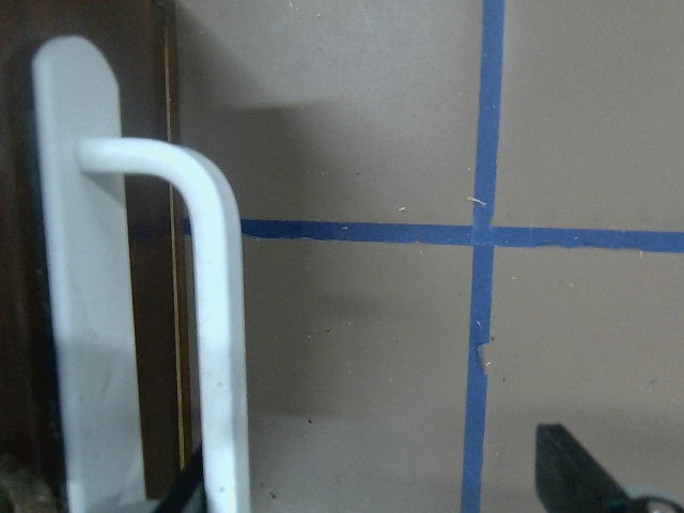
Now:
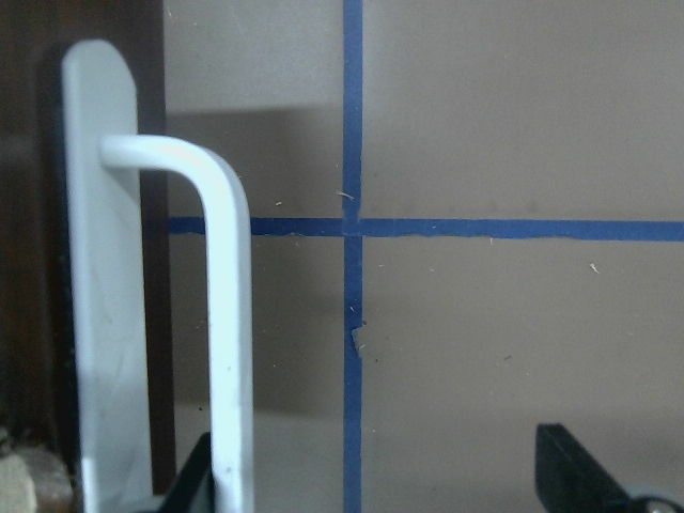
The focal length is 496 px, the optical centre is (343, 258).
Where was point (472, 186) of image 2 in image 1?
[622, 194]
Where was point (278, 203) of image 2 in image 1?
[402, 208]
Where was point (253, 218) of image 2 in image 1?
[371, 224]
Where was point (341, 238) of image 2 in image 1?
[470, 247]
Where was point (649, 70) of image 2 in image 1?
out of view
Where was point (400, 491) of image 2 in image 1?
out of view
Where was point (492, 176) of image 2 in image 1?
[645, 183]
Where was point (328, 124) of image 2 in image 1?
[461, 124]
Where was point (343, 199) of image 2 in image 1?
[474, 205]
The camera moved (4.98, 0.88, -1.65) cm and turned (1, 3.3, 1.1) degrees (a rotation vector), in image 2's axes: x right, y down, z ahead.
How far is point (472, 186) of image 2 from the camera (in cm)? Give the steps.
In image 1: (622, 194)
Lens distortion: small
Without the rotation = (622, 194) rotated by (-1, -3.3, -1.1) degrees = (584, 200)
Disparity in x = 584 − 472 = 112 px
Pixels from centre = 584 − 343 = 241 px
Depth = (focal length × move right − pixels from centre × move ahead) ÷ disparity = (496 × 4.98 − 241 × (-1.65)) ÷ 112 = (2470.08 − (-397.65)) ÷ 112 = 2867.73 ÷ 112 = 25.6 cm
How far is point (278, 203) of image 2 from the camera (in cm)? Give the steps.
In image 1: (402, 208)
Lens distortion: small
Without the rotation = (402, 208) rotated by (-1, -3.3, -1.1) degrees = (372, 216)
Disparity in x = 372 − 278 = 94 px
Pixels from centre = 372 − 343 = 29 px
Depth = (focal length × move right − pixels from centre × move ahead) ÷ disparity = (496 × 4.98 − 29 × (-1.65)) ÷ 94 = (2470.08 − (-47.85)) ÷ 94 = 2517.93 ÷ 94 = 26.8 cm
